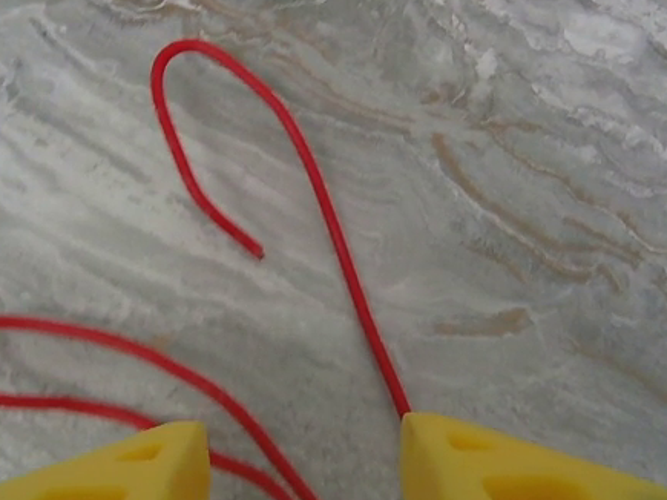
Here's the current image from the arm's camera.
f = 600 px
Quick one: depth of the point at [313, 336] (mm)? around 141mm
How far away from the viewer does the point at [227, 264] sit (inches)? around 5.6in
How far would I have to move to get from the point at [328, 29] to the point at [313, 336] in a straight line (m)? around 0.083m
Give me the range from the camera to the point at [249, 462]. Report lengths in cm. around 13.3cm
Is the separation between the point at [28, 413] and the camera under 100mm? no
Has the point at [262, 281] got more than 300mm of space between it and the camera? no
